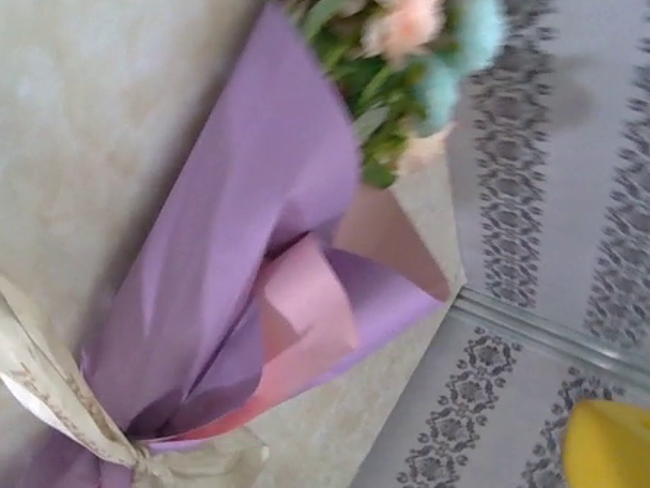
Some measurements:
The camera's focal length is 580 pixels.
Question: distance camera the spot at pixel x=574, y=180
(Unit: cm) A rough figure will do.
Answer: 59 centimetres or so.

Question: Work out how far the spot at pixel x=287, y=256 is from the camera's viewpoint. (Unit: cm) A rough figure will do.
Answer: Maybe 31 centimetres.

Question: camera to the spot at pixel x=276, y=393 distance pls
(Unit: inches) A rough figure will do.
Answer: That's 11 inches.

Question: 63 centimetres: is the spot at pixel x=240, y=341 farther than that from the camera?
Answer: No.

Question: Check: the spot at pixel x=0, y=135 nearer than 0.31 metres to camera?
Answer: Yes.

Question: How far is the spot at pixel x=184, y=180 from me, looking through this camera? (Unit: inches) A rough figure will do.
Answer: Around 12 inches.

